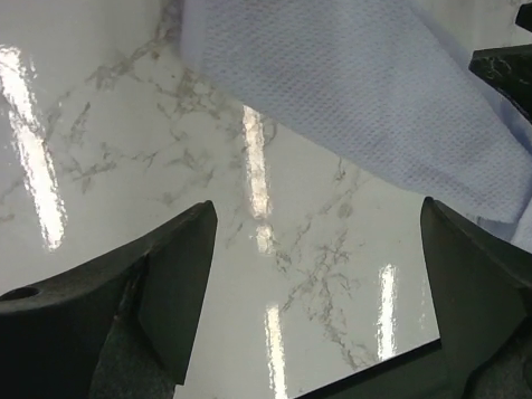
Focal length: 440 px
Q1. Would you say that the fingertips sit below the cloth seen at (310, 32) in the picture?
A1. yes

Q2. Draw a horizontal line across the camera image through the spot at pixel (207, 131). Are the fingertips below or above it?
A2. below

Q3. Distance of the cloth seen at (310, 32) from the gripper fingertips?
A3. 165 millimetres

